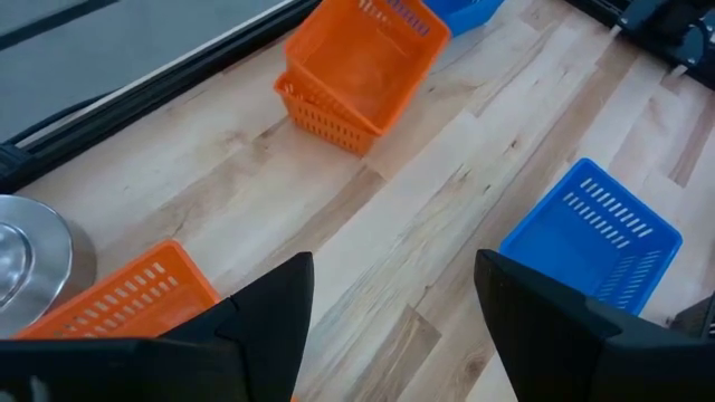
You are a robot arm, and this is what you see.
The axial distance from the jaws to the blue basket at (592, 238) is twenty-five centimetres.
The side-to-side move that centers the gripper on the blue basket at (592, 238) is twenty-three centimetres to the right.
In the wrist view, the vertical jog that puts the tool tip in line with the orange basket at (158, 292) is eleven centimetres down.
